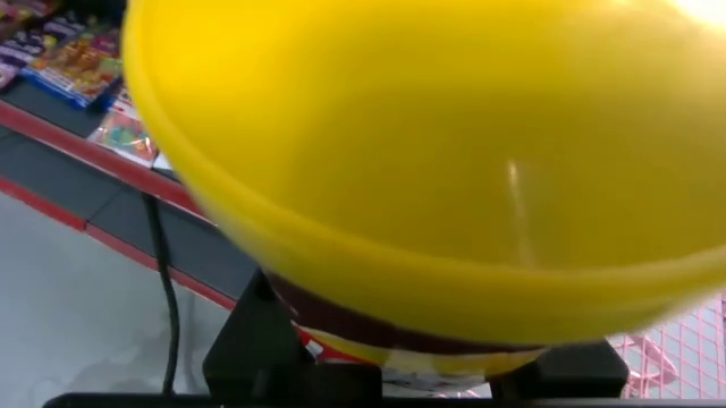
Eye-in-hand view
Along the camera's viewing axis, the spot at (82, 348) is 93.5 cm out.
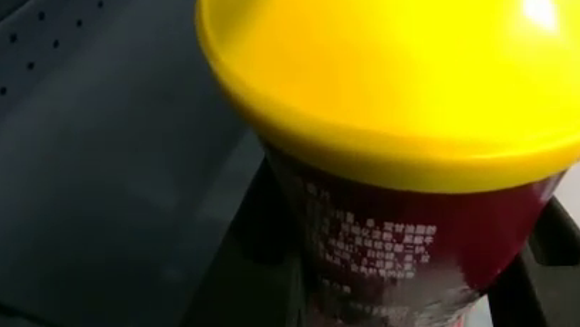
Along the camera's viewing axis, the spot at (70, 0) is 35.9 cm out.
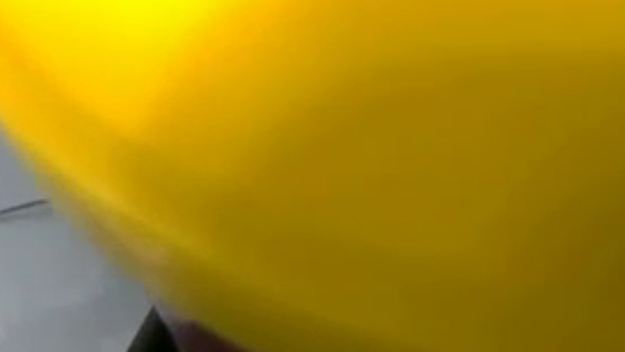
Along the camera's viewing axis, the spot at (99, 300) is 130.1 cm out.
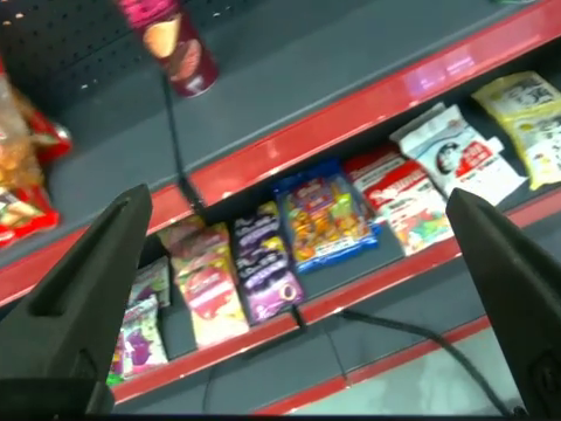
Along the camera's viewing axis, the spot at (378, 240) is 75.0 cm out.
